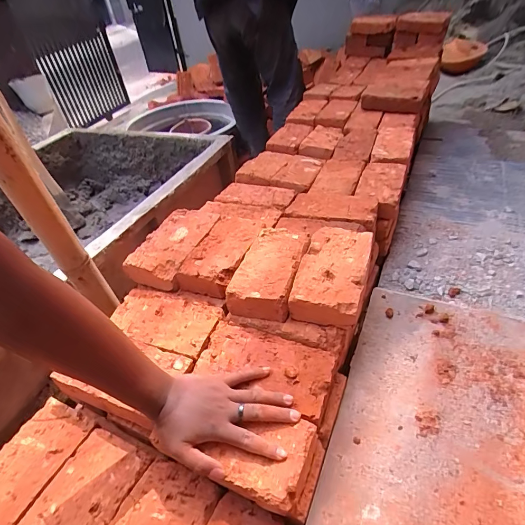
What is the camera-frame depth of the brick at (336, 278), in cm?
61.7
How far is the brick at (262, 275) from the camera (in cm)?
64.4
